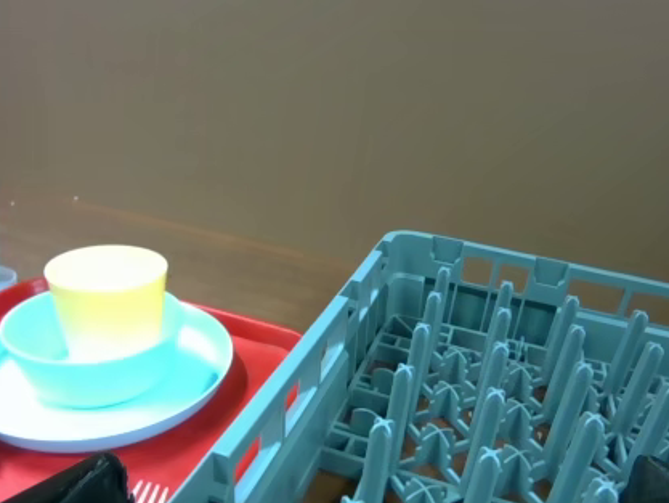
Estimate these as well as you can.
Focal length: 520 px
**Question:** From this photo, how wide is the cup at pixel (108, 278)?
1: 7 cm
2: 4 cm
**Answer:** 1

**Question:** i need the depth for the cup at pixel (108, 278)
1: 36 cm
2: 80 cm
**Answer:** 1

